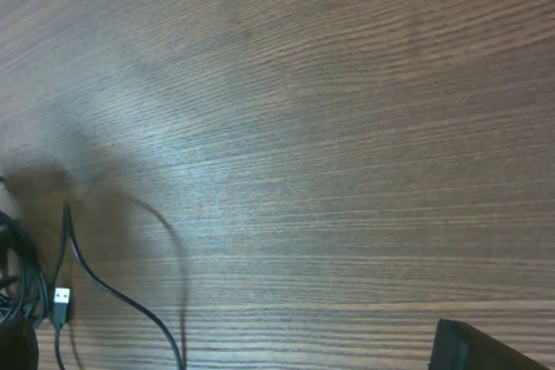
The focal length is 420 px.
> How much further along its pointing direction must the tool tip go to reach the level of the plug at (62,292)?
Around 8.4 in forward.
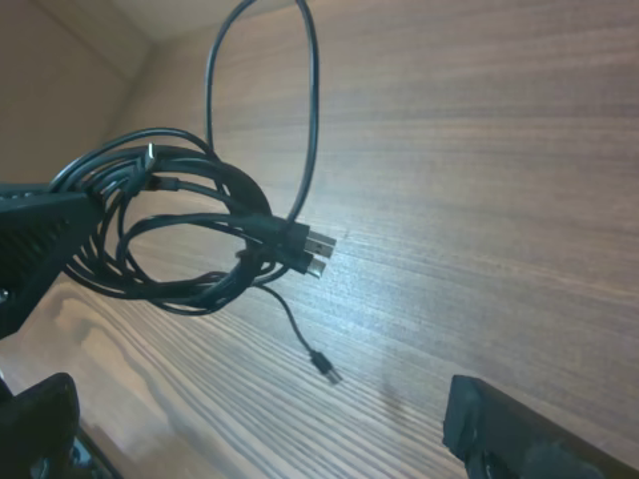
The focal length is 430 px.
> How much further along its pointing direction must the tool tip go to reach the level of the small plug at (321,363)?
Around 10.1 in forward.
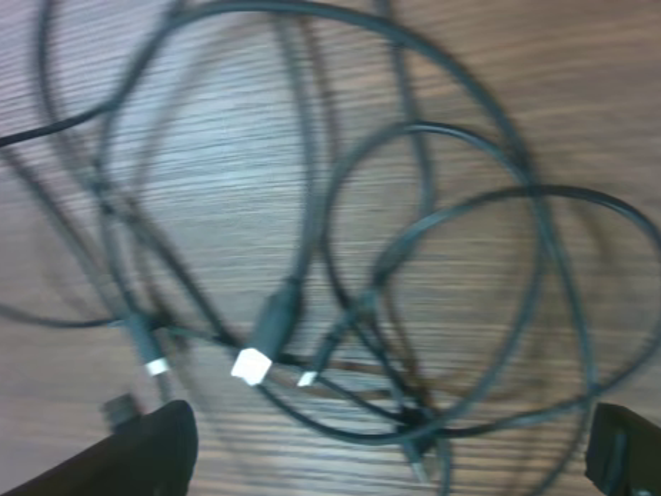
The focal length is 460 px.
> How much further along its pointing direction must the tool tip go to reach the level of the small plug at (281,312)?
Around 3.6 in forward.
